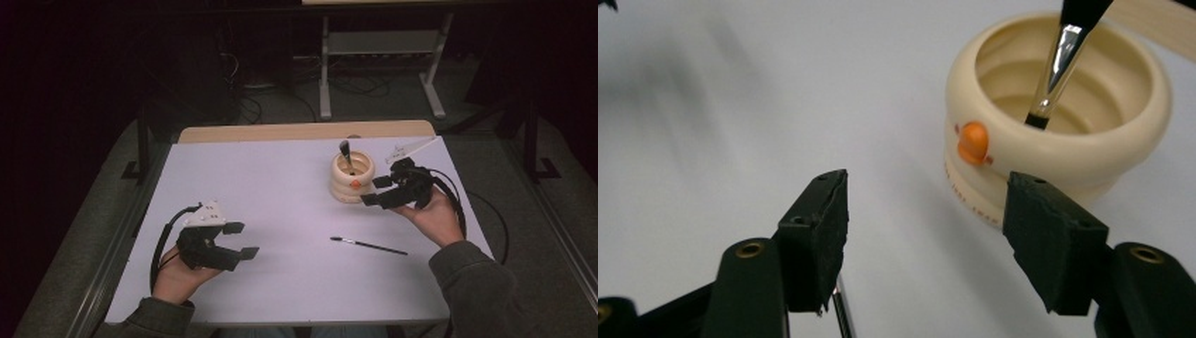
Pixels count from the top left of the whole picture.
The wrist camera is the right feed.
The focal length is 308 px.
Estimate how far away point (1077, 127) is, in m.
0.202
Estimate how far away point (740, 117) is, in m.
0.291
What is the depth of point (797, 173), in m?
0.251
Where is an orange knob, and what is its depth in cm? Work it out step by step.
Location: (974, 142)
Edges: (971, 162), (976, 121)
Apparent span = √((976 − 971)² + (162 − 121)²) = 41 px
True span ≈ 2.0 cm
Depth = focal length × true span ÷ apparent span = 308 × 2.0 ÷ 41 = 15.0 cm
